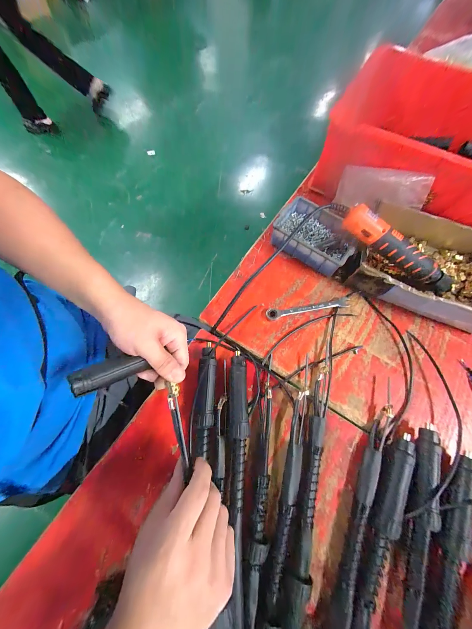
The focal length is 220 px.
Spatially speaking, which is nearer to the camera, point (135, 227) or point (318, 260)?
point (318, 260)

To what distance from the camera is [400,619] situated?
0.822ft

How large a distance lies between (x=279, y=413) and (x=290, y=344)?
0.360ft

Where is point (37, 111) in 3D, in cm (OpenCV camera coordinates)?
(-161.5, -165.3, 180.3)

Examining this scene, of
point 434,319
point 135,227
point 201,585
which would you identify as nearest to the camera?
point 201,585

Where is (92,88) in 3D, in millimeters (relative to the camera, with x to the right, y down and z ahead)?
(-1205, -1897, 1857)

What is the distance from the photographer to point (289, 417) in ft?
1.10

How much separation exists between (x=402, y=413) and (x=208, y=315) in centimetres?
34.0

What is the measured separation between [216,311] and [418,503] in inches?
14.72

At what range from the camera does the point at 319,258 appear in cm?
39.8

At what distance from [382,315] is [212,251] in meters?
1.19

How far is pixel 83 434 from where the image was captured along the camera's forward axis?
359 mm

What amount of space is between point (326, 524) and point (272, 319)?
287mm

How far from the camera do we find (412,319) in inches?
15.69

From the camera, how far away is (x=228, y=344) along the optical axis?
0.37 metres

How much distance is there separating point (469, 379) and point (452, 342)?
0.06 metres

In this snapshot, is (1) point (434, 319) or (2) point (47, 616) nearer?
(2) point (47, 616)

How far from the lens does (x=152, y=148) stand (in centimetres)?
172.9

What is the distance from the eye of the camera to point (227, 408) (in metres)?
0.32

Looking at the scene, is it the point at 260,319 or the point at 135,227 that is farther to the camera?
the point at 135,227

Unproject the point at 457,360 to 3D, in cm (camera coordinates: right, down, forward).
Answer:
(37.8, 7.9, 37.9)

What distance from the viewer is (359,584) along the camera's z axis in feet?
0.83

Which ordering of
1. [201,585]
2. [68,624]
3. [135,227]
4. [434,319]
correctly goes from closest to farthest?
[201,585]
[68,624]
[434,319]
[135,227]
